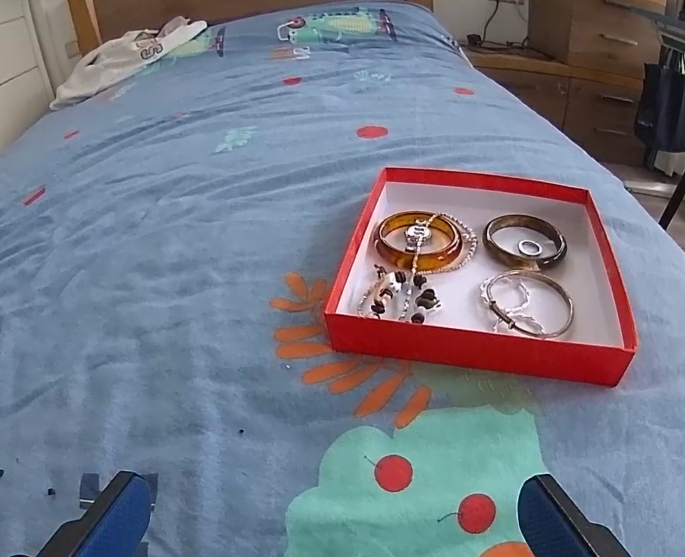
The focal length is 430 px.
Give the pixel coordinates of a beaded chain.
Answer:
(413, 296)

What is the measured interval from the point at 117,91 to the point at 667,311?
4.792 feet

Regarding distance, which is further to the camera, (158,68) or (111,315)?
(158,68)

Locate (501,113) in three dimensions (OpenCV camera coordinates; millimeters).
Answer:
(268, -291, 673)

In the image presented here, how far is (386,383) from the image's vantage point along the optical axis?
269mm

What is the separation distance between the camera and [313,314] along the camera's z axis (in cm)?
31.9

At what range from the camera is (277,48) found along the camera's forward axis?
1.235 m

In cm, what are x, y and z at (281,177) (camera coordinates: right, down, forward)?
(-7.0, -11.9, 49.5)

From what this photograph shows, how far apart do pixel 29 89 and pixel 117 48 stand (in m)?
0.684

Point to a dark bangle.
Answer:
(557, 254)

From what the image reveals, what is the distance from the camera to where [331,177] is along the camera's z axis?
1.587ft

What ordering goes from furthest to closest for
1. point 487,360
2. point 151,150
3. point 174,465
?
1. point 151,150
2. point 487,360
3. point 174,465

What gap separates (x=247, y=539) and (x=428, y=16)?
5.390 feet

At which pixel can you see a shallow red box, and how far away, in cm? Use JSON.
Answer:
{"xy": [473, 351], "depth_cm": 25.9}

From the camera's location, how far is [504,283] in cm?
33.1

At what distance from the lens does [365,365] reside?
0.281 meters

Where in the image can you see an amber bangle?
(390,252)

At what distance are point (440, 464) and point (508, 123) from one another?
1.895ft

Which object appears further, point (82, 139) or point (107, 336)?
point (82, 139)

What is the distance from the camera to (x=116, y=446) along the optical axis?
0.245 m

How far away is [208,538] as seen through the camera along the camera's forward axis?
200 millimetres
